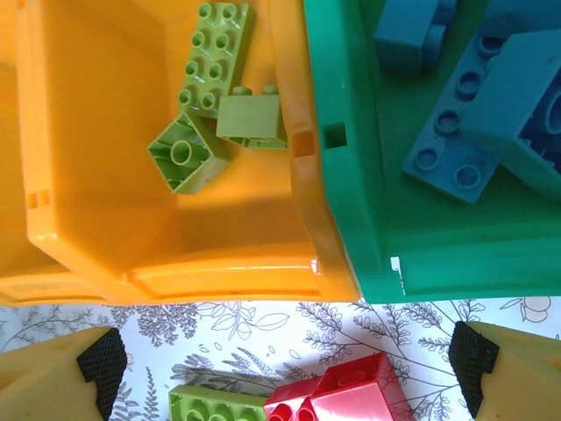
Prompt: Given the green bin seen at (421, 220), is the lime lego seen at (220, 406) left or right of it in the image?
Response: left

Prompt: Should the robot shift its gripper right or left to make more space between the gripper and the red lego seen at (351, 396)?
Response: left

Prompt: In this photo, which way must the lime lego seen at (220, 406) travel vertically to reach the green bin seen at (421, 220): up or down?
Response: up

